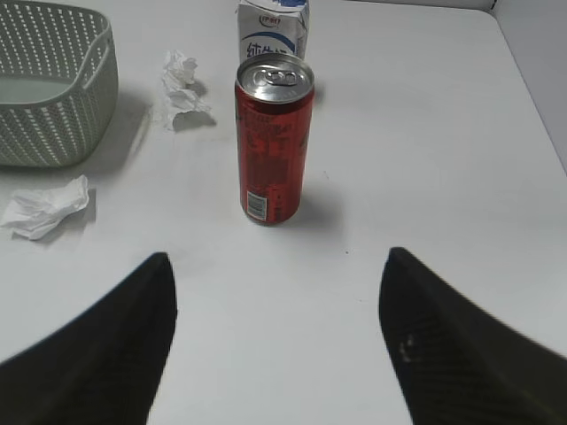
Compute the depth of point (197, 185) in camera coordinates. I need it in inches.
Roughly 16.6 inches from the viewpoint.

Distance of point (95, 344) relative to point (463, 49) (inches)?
That's roughly 22.9 inches.

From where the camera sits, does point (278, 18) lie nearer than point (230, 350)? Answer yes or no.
No.

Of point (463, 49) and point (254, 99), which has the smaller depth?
The closer one is point (254, 99).

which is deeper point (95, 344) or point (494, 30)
Probably point (494, 30).

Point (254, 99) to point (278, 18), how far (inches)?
Estimated: 6.6 inches.

